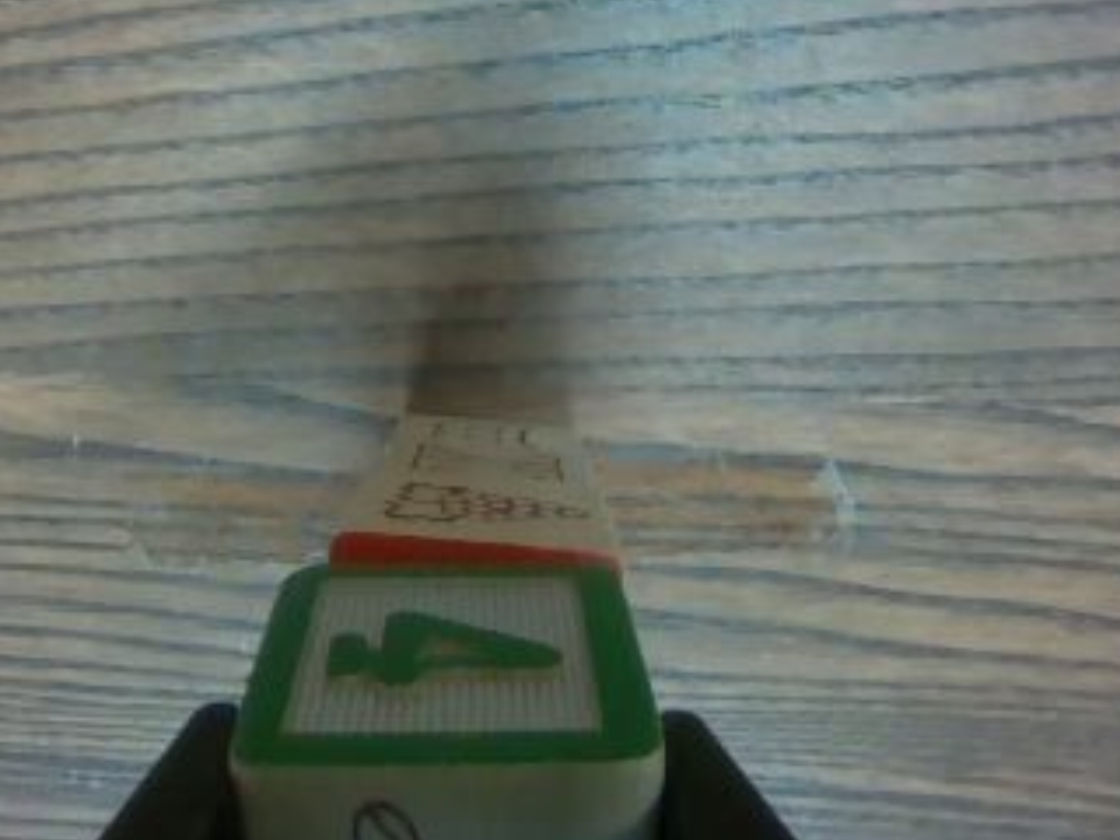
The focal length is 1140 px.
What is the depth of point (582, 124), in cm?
19.6
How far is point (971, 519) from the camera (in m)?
0.203
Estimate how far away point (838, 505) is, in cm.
20.3
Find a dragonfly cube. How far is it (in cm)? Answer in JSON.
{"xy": [446, 740], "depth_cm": 7.6}
